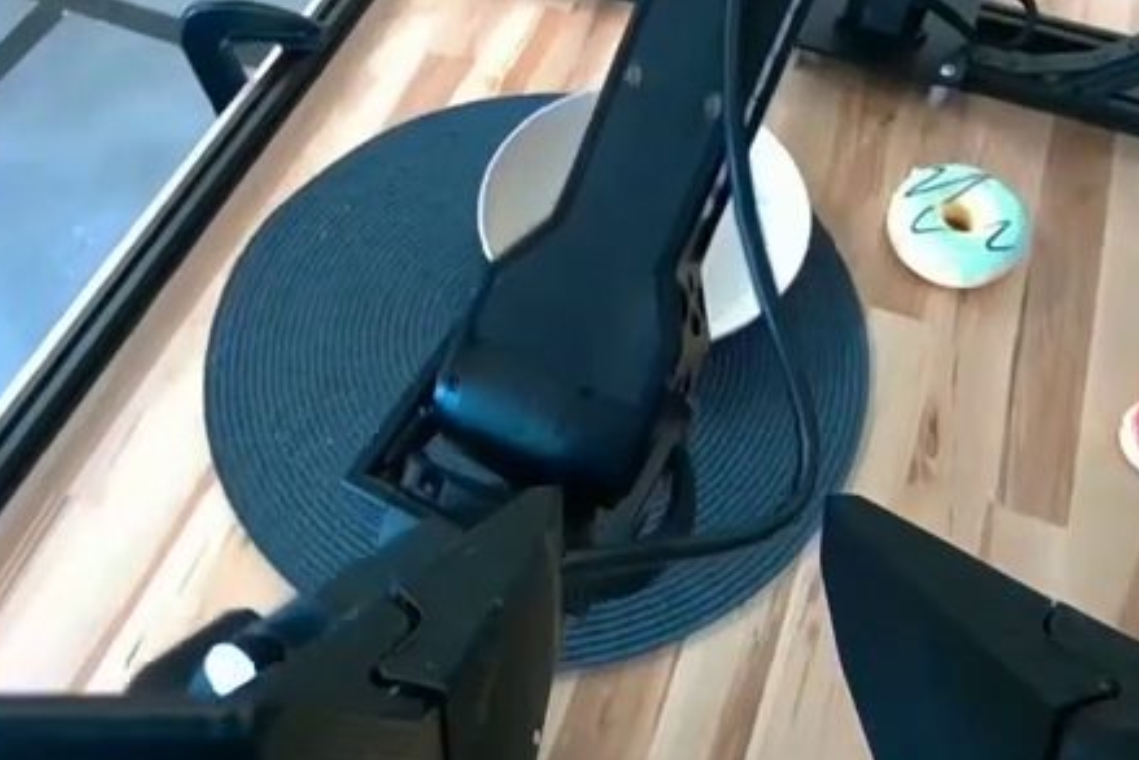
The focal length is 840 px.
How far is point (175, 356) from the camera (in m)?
0.49
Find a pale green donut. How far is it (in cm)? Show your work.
Location: (958, 226)
Edges: (902, 187), (1012, 266)
Size in the image = √((1012 − 902)² + (266 − 187)²) = 135 px
Actual size ≈ 8.2 cm
Depth = focal length × actual size / size in the image = 840 × 8.2 / 135 = 51.0 cm
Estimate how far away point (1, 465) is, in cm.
43.5
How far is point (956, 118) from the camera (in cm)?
60.0
